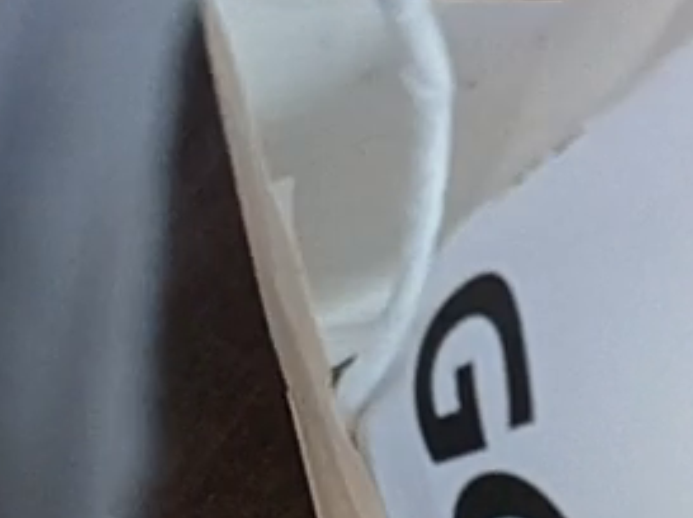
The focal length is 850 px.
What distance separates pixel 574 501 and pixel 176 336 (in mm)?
332

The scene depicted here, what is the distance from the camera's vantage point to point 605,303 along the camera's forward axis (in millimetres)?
69

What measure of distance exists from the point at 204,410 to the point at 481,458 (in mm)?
305

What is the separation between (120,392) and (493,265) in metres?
0.325

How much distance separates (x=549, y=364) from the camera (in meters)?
0.076

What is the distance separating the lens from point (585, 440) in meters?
0.072

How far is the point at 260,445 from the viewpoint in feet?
1.217

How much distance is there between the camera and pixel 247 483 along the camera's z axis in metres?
0.365

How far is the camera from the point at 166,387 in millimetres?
382

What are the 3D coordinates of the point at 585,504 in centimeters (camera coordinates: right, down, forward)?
(2.2, 2.2, 7.3)

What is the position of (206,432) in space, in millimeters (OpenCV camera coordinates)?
(-63, 77, 374)

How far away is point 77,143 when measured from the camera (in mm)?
429

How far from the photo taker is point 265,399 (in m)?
0.378

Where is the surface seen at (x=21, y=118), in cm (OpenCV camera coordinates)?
(-17.6, -7.6, 43.7)

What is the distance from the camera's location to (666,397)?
0.206 ft
